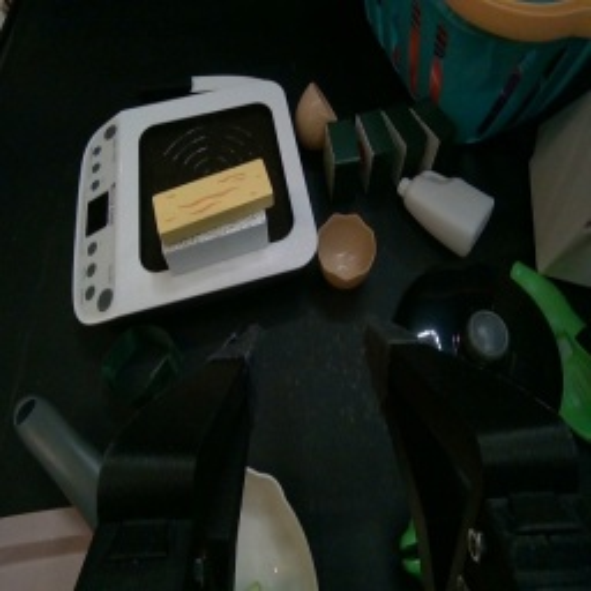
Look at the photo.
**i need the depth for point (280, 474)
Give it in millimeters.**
231 millimeters

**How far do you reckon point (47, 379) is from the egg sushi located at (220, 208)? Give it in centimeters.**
15.3 centimeters

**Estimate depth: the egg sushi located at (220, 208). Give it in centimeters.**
23.2 centimeters

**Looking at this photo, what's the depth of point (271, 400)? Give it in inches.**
9.8 inches

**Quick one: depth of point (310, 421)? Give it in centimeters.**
24.4 centimeters

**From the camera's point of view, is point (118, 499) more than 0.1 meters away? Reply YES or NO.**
NO

